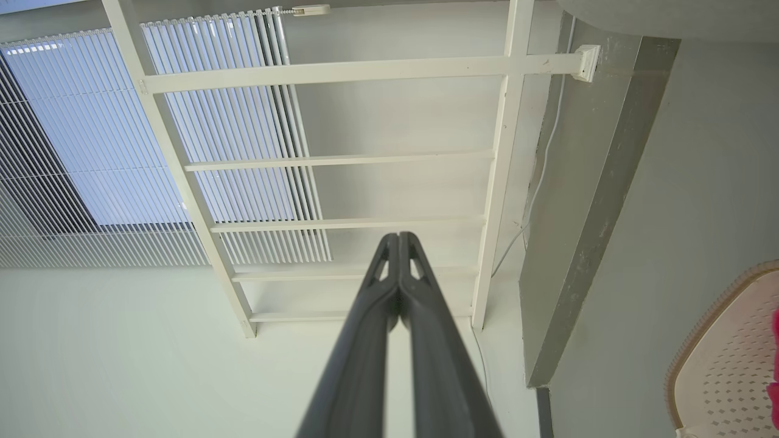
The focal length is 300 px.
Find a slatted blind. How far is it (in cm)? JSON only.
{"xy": [93, 208], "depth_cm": 118.1}
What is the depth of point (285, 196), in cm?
101.2
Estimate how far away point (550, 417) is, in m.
1.01
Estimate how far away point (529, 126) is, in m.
0.92
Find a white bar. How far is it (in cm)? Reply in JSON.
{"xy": [333, 160], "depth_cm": 76.4}
